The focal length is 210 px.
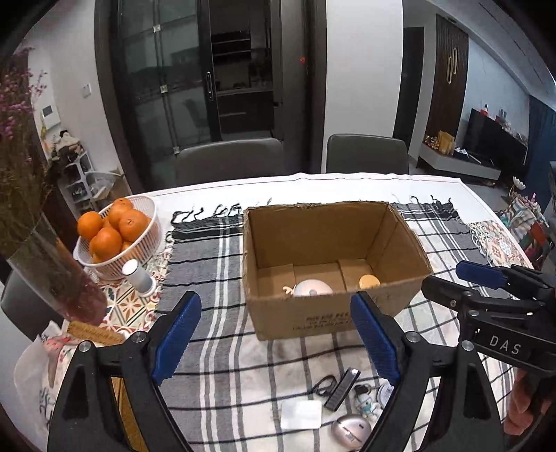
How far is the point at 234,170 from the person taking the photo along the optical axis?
0.663 metres

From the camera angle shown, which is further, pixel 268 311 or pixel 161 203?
pixel 161 203

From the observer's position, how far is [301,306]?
215 mm

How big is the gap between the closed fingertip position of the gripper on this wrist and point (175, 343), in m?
0.069

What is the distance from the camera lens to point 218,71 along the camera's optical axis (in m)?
2.534

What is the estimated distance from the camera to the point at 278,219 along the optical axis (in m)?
0.316

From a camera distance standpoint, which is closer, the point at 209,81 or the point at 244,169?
the point at 244,169

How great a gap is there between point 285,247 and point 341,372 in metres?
0.226

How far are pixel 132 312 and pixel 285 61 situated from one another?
64.86 inches

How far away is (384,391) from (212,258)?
1.335 feet

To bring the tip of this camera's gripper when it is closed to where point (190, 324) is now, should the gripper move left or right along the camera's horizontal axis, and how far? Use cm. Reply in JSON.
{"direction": "left", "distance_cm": 4.4}

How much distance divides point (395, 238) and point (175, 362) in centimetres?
32.8

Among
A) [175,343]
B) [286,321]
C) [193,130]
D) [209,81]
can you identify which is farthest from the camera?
[193,130]

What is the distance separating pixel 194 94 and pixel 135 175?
82.1 centimetres

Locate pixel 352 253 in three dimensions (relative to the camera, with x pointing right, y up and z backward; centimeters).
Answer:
(14.7, -3.4, -39.0)

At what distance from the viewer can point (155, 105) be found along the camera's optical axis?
3.730 feet

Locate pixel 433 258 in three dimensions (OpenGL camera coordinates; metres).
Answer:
(0.376, -0.053, -0.404)

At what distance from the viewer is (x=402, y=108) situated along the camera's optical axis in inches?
84.73

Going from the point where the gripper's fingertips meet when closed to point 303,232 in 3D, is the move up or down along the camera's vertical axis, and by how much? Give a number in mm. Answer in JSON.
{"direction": "up", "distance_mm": 41}

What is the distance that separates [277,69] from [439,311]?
5.381 ft

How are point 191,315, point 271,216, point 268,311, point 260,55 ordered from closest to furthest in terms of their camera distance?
point 191,315 → point 268,311 → point 271,216 → point 260,55

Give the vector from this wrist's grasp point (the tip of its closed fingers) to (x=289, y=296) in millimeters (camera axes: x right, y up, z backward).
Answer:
(14, -24, -71)

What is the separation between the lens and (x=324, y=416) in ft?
0.708

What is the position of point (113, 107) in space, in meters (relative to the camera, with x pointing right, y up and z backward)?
(-1.177, 0.935, -0.992)

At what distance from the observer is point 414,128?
7.408ft

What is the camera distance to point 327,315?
0.787ft

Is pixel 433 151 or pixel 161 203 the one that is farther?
pixel 433 151
